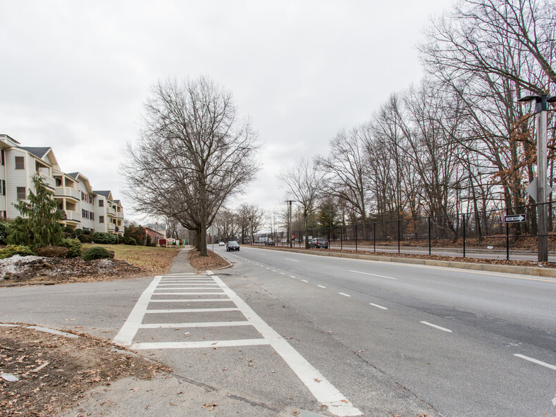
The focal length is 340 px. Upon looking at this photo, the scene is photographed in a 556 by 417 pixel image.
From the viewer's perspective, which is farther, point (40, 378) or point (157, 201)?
point (157, 201)

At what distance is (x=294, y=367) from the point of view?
414 cm

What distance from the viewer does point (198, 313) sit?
7.21 m

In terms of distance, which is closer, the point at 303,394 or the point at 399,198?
the point at 303,394

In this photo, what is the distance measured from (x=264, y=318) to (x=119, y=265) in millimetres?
11270

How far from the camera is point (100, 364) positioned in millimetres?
3929

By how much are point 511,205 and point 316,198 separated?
21680 millimetres

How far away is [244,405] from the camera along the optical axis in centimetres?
318

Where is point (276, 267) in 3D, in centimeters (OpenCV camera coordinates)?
(-7, 316, 1865)

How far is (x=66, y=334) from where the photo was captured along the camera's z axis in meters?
5.22

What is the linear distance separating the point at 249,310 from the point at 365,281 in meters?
5.47

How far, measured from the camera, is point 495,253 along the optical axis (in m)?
19.0

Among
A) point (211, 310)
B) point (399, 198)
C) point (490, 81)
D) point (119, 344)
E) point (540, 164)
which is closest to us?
point (119, 344)

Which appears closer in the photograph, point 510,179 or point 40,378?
point 40,378

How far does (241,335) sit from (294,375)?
1769mm

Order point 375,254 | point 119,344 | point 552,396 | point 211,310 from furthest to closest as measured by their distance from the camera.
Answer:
point 375,254
point 211,310
point 119,344
point 552,396

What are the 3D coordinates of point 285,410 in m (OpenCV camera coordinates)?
(0.06, 1.80, 3.08)

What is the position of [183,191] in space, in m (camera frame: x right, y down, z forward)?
(-6.93, -1.22, 24.91)

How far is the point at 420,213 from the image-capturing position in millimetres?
42336

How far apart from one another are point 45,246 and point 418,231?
23142 mm

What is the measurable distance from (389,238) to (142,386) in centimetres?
2828

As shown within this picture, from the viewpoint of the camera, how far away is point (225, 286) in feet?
38.3

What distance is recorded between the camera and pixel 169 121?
2368 centimetres
